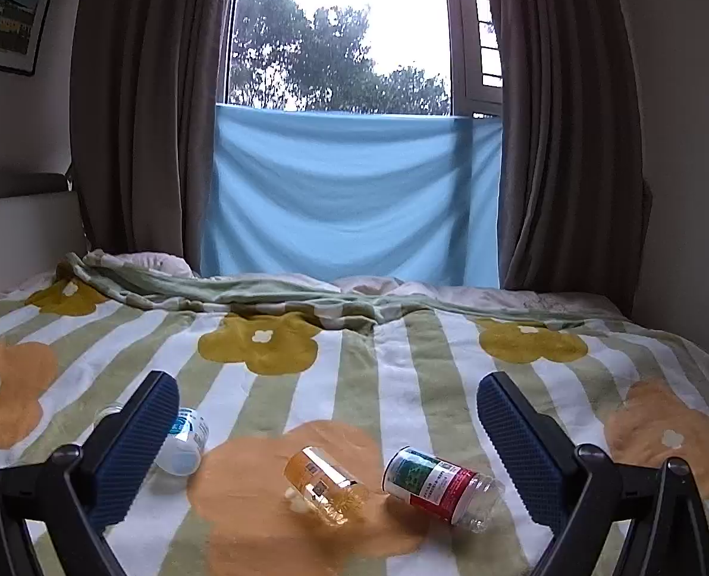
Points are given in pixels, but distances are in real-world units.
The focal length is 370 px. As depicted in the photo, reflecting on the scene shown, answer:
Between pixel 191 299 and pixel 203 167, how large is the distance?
1.824ft

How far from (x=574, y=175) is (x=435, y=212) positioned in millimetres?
546

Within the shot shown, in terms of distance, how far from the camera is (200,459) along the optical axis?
15.67 inches

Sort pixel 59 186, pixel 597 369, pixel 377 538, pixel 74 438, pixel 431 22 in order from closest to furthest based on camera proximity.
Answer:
pixel 377 538 → pixel 74 438 → pixel 597 369 → pixel 59 186 → pixel 431 22

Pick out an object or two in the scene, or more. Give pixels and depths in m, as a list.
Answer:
- orange cup (326,487): 0.333 m
- red-and-green cup (441,487): 0.323 m
- blue-labelled cup (188,442): 0.364 m

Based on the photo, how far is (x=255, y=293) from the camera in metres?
0.850

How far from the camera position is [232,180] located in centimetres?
123.2

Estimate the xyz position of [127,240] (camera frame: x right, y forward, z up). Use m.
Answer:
(-0.789, 1.096, 0.160)

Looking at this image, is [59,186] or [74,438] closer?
[74,438]

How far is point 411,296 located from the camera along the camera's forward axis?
90.7 centimetres

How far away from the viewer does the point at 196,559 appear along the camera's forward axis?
256 millimetres

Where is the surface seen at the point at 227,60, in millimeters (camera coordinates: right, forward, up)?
(-484, 1173, 889)

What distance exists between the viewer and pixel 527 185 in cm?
116.0

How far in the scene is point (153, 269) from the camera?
85.8 cm

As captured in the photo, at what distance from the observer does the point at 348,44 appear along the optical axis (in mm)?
1192

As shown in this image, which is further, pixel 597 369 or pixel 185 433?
pixel 597 369

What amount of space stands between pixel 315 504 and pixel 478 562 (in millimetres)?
181

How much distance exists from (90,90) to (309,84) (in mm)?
844
